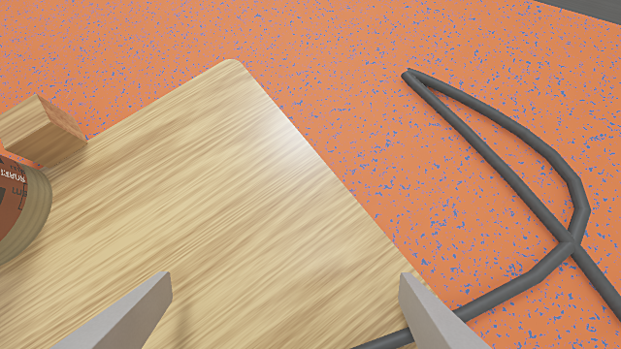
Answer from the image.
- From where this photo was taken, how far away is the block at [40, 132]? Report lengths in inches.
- It's about 6 in away.
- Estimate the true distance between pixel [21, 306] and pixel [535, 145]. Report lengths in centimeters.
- approx 29 cm
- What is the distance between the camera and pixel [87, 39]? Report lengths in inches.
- Approximately 9 in.
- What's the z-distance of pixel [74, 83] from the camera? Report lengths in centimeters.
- Depth: 20 cm.
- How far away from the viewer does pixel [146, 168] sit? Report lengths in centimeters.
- Estimated at 17 cm.
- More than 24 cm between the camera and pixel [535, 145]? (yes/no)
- No
